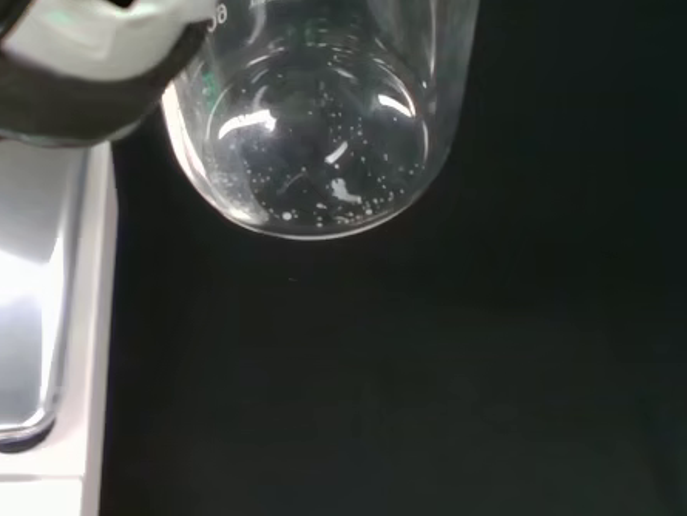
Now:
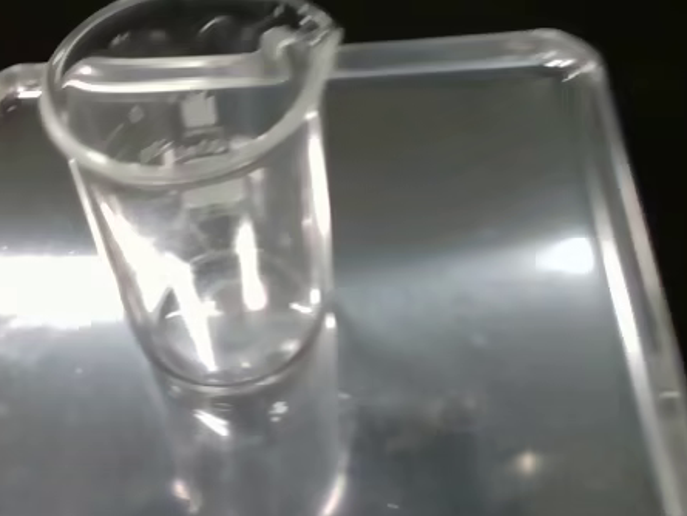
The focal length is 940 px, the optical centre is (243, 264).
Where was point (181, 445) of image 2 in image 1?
out of view
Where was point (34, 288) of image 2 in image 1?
out of view
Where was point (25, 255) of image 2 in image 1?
out of view
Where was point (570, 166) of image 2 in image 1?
[63, 169]
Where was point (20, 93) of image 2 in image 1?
out of view
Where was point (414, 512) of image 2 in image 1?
out of view
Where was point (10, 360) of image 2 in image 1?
out of view
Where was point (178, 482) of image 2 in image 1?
out of view
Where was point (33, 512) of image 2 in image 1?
out of view
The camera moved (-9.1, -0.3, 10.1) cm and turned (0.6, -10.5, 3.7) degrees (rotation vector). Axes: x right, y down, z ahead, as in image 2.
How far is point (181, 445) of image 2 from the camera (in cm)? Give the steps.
Same point in image 1: out of view, so can't triangulate
Depth ~ 21.6 cm
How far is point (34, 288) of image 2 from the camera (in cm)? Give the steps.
Same point in image 1: out of view, so can't triangulate
Depth ~ 24.8 cm
